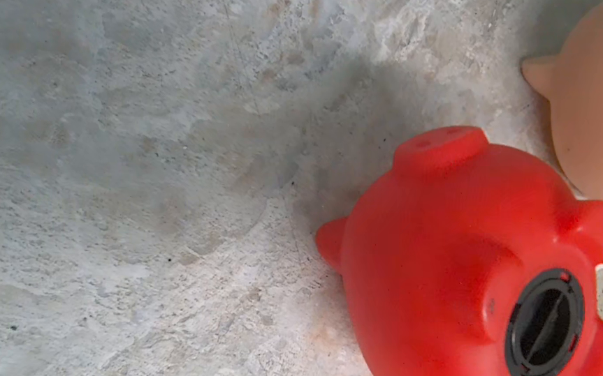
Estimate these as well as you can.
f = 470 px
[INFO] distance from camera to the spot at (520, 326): 16 centimeters.
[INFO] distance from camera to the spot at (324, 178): 24 centimeters.
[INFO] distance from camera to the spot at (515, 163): 17 centimeters.
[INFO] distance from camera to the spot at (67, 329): 20 centimeters.
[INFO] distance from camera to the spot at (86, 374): 19 centimeters.
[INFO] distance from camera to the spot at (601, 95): 24 centimeters.
